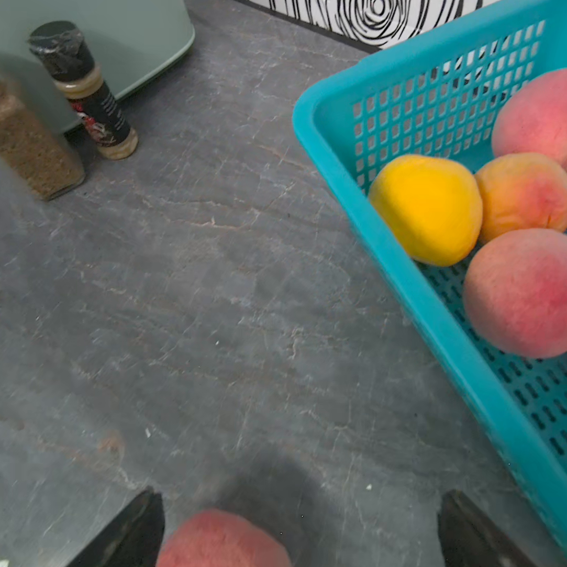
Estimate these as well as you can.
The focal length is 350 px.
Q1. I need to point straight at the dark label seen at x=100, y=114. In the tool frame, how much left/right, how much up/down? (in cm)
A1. left by 18.6 / up by 6.6

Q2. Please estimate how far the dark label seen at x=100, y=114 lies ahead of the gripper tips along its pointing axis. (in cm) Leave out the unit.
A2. 28.2

